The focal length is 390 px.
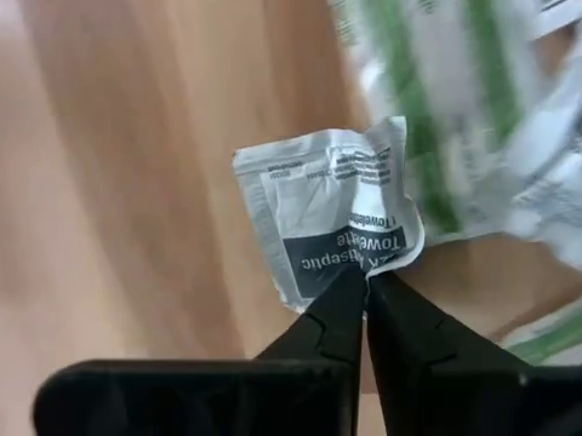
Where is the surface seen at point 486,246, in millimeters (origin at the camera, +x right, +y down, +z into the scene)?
(47, 7, 90)

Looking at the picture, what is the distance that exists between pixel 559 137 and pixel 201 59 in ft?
0.276

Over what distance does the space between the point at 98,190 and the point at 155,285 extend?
0.032 m

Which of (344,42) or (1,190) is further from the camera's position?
(1,190)

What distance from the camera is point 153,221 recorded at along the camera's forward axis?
116mm

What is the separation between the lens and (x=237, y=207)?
4.22 inches

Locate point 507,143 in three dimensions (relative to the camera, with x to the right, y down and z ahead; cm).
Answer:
(4.7, -1.6, 8.1)

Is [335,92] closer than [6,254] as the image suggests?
Yes

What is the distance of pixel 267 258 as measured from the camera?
106 mm

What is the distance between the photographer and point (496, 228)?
3.45 inches

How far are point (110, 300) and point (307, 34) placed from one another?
0.099 metres

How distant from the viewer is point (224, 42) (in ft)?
0.316

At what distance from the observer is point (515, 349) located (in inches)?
3.72

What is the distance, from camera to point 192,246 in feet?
0.376

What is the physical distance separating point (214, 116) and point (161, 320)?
65 mm

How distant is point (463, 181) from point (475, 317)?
1.42 inches

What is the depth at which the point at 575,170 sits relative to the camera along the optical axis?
0.078m

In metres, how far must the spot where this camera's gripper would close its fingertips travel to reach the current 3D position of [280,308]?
0.025

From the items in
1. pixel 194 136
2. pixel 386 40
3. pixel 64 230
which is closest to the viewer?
pixel 386 40

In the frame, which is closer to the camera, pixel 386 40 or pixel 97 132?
pixel 386 40

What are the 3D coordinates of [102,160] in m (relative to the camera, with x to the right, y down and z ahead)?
(-0.052, -0.016, 0.115)

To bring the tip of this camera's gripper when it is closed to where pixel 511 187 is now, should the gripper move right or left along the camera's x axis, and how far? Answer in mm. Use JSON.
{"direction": "right", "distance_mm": 28}

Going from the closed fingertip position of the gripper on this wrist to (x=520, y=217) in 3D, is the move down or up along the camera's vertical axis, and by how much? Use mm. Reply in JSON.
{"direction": "up", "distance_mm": 20}

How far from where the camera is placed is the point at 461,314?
0.097m

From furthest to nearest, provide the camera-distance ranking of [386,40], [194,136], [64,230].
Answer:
[64,230] → [194,136] → [386,40]

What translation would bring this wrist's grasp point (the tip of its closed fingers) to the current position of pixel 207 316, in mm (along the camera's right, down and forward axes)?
(-46, 9, 12)

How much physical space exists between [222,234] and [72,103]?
54 millimetres
